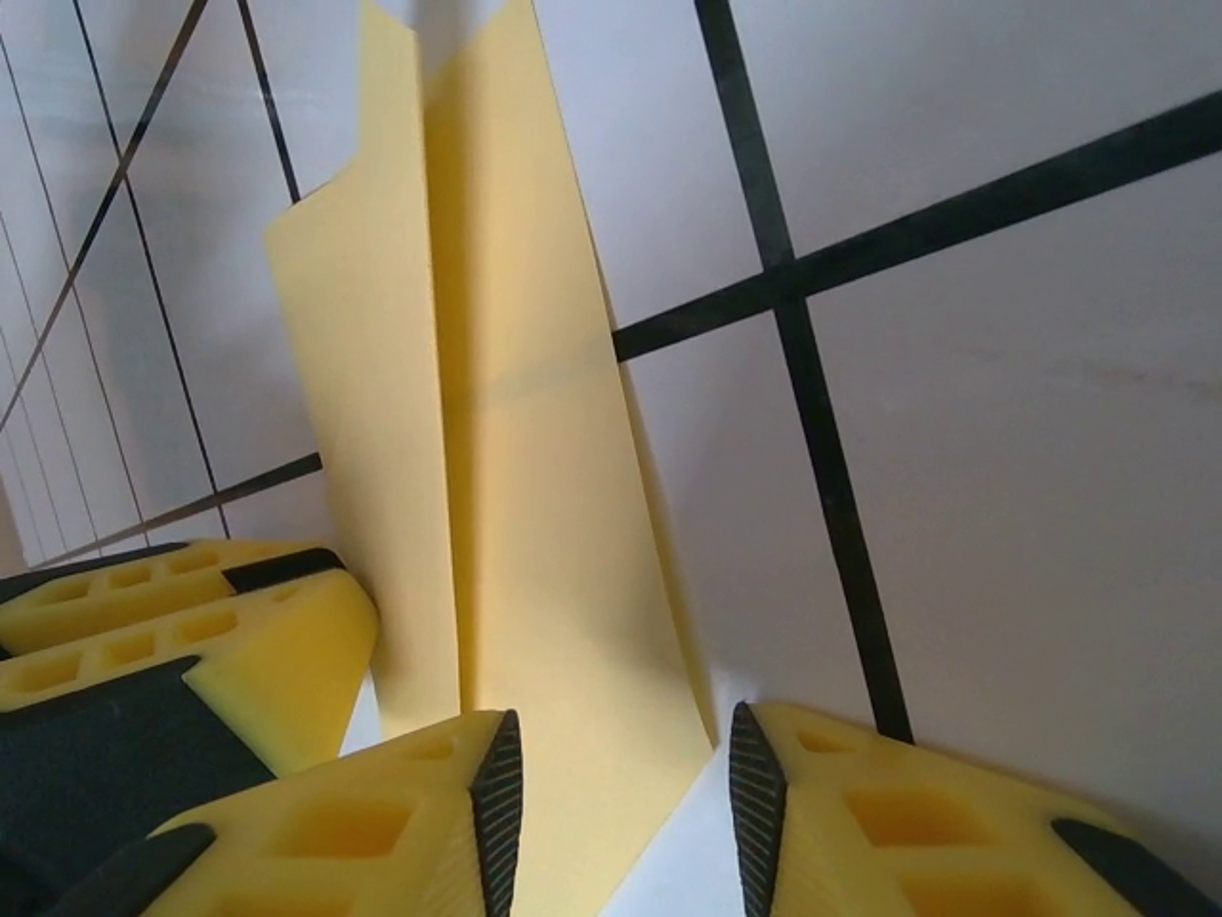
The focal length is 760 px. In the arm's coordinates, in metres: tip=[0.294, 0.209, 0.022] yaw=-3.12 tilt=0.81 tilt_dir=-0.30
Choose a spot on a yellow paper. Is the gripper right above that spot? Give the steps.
Yellow paper: pixel (562, 587)
Spot straight below the gripper: (688, 707)
Offset right in the picture ≈ -0.023 m
Offset up in the picture ≈ 0.011 m
Picture right, in the arm's axes = (cos(yaw), sin(yaw)) = (cos(-3.12), sin(-3.12)) = (-1.000, -0.022)
Picture up, in the arm's axes = (-sin(yaw), cos(yaw)) = (0.022, -1.000)
Move = offset right × picture right + offset up × picture up = -0.023 × (-1.000, -0.022) + 0.011 × (0.022, -1.000) = (0.023, -0.010) m
New position = tip + move = (0.294, 0.209) + (0.023, -0.010) = (0.317, 0.199) m
Length of the move = √(0.023² + (-0.010)²) = 0.025 m
Lined up (within 0.02 m)? 0.025 ≥ 0.02, so no
